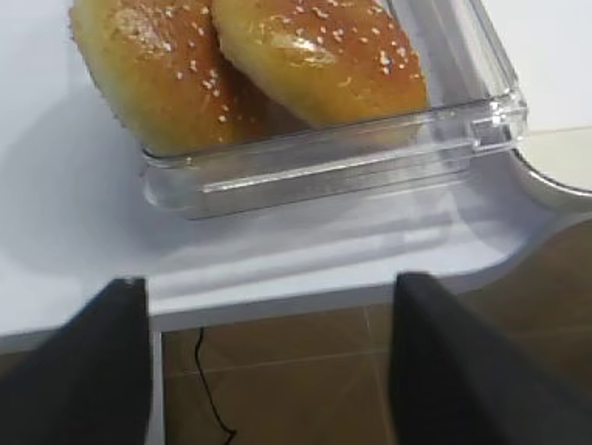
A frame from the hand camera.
point column 118, row 16 depth beyond point column 137, row 436:
0.130 m
distance between point column 544, row 344 and point column 351, row 183:
0.997 m
point column 290, row 427 depth:
1.112 m
point column 351, row 183 z distance from camera:
0.270 m
